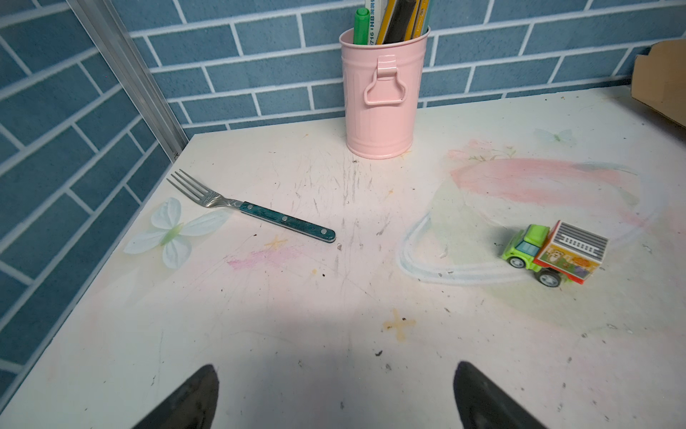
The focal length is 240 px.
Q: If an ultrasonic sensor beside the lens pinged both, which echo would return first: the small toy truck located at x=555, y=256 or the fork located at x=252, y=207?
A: the small toy truck
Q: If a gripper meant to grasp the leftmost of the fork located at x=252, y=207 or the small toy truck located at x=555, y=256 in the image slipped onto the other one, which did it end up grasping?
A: the small toy truck
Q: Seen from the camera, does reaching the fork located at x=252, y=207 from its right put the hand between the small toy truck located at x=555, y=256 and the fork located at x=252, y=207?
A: yes
